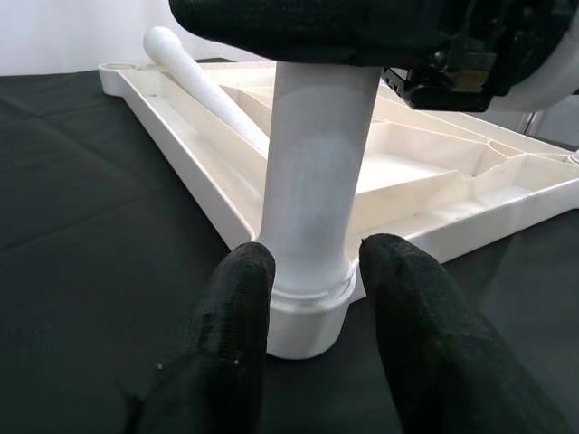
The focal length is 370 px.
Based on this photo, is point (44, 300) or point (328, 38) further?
point (44, 300)

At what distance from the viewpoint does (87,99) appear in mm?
472

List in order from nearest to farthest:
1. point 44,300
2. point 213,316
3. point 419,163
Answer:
point 213,316, point 44,300, point 419,163

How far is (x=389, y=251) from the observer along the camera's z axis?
3.32 inches

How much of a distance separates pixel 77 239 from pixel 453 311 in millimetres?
241

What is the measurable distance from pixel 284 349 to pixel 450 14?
136 mm

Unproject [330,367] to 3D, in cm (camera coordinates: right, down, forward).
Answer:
(1.7, 6.9, 16.8)

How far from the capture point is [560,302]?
22.3 centimetres

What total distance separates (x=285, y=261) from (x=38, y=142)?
1.110ft

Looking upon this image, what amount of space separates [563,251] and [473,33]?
243mm

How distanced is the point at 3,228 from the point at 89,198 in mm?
56

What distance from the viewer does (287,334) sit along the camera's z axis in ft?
0.51

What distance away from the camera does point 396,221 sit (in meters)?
0.27

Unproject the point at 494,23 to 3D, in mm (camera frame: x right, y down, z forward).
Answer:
(52, -50, 94)

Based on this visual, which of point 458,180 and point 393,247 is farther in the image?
point 458,180

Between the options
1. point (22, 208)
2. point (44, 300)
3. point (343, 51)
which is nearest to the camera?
point (343, 51)

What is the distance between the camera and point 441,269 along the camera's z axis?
0.07 m

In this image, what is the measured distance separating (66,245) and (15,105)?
1.062ft

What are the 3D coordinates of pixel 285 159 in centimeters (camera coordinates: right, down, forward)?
(-0.2, -1.9, 12.6)

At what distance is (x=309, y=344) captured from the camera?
0.522ft

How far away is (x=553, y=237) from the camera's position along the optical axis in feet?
0.93

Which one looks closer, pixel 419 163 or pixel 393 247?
pixel 393 247

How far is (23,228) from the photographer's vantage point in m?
0.24
